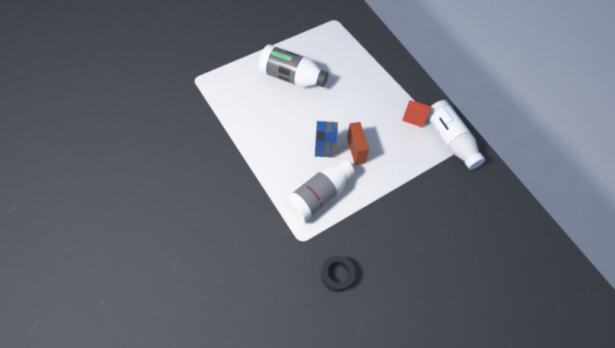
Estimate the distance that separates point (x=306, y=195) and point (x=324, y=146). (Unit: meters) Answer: 0.106
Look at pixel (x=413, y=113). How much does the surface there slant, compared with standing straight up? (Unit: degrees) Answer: 0
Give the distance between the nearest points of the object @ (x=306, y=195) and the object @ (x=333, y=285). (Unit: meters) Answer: 0.068
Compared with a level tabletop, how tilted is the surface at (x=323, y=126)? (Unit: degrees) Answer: 0
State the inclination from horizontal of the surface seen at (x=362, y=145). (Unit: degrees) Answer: 0
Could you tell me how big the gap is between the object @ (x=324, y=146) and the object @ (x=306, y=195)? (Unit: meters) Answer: 0.024
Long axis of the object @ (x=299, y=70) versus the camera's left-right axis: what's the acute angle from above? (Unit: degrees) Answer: 24
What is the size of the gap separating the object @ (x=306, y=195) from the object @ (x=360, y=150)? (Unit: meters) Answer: 0.024
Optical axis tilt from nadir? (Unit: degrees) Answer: 30
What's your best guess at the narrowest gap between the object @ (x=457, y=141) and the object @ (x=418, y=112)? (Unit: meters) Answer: 0.004
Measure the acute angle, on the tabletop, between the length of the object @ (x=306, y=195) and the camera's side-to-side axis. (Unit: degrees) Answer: 43
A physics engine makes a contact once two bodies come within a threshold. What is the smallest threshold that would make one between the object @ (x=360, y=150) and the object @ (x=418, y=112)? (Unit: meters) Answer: 0.093
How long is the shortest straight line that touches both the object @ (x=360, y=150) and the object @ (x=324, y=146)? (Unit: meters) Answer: 0.027
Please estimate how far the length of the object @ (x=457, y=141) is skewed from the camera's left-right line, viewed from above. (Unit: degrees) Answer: 67
